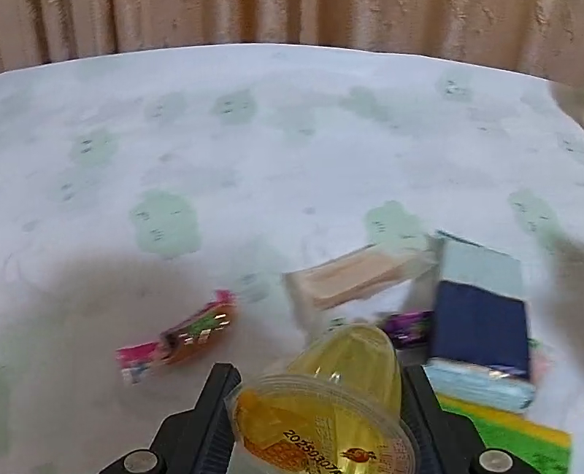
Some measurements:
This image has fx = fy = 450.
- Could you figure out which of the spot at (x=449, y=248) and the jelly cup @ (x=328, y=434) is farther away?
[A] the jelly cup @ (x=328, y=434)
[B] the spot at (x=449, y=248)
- B
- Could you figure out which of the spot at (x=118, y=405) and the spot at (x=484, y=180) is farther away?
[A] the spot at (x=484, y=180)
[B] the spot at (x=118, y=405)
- A
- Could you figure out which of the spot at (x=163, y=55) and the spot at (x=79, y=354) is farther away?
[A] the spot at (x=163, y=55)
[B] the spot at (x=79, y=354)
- A
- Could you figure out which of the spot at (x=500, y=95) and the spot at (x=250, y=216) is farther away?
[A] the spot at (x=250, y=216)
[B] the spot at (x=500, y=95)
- B
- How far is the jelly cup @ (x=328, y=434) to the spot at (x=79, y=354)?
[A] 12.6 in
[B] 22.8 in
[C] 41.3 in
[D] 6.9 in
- D
